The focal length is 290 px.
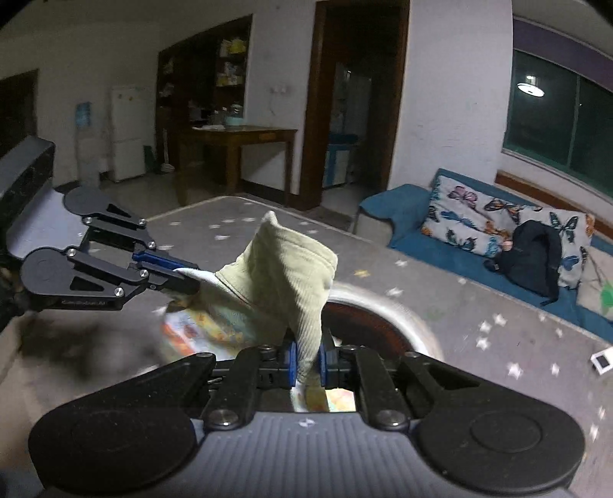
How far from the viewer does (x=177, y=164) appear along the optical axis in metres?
3.795

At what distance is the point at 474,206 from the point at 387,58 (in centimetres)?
283.8

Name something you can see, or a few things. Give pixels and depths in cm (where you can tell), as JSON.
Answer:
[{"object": "dark backpack", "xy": [532, 256], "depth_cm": 109.3}, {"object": "wooden table", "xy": [233, 153], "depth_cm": 191.7}, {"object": "garment", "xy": [283, 276]}, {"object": "blue sofa", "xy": [440, 245], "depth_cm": 147.2}]

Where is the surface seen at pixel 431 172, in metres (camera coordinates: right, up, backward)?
(0.886, 0.668, -1.824)

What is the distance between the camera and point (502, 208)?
1.392m

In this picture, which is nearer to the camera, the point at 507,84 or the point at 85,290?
the point at 85,290

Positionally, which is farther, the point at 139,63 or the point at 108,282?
the point at 139,63

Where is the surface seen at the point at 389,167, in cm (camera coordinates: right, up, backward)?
(62.3, 75.1, -202.4)

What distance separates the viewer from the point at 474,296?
1.615ft

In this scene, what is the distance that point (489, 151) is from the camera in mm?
1518

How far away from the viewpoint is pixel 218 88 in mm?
2845

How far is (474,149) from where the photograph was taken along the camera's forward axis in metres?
1.581

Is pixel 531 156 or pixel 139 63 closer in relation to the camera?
pixel 531 156

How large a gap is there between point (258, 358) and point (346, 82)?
169.64 inches

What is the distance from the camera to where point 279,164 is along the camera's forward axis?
8.607 ft

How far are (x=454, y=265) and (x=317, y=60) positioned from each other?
199.8cm

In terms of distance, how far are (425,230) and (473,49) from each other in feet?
4.486

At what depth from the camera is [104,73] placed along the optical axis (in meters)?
2.649
